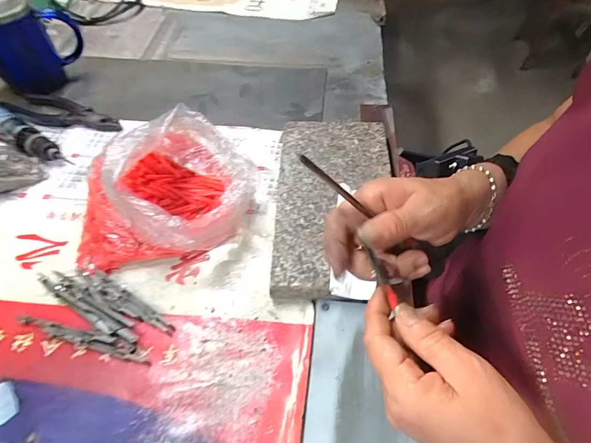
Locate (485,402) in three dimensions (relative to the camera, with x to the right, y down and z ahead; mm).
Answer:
(102, 97, 185)

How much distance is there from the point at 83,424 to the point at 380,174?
370 mm

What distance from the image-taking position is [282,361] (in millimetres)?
326

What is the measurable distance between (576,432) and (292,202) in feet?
0.987

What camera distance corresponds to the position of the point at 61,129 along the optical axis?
522 mm

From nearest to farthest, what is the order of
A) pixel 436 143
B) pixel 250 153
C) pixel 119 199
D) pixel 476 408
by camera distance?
1. pixel 476 408
2. pixel 119 199
3. pixel 250 153
4. pixel 436 143

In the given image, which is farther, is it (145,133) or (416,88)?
(416,88)

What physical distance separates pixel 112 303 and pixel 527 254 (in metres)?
0.360

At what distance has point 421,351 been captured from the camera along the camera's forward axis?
0.215 metres

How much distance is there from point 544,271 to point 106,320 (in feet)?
1.188

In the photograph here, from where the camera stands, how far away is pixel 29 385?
0.329 metres

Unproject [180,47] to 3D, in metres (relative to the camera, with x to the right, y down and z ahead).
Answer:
(-0.194, -0.297, 0.639)

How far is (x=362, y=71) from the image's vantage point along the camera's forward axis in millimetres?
590

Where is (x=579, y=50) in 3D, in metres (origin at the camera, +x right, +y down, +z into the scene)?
(1.553, -0.935, 1.847)

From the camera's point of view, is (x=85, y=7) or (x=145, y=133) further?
(x=85, y=7)

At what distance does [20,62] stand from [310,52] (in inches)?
16.75

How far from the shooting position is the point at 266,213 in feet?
1.405

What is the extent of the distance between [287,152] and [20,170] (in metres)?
0.312

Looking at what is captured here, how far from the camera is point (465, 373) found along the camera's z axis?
0.196 metres

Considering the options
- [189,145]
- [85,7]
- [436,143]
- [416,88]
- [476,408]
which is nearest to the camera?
[476,408]

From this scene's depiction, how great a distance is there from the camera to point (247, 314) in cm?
35.3

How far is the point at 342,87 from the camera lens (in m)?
0.568
